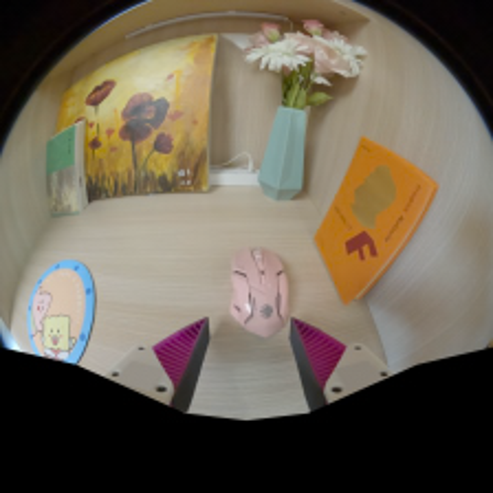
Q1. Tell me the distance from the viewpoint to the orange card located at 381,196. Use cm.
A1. Approximately 16.7 cm.

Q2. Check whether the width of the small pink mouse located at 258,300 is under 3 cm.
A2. No.

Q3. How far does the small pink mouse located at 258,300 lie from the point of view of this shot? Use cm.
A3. It's roughly 19.1 cm from the lens.

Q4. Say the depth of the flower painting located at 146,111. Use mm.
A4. 281 mm.

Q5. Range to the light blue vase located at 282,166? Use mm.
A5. About 332 mm.

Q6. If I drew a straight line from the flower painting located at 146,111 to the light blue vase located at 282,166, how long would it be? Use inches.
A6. approx 12.2 in

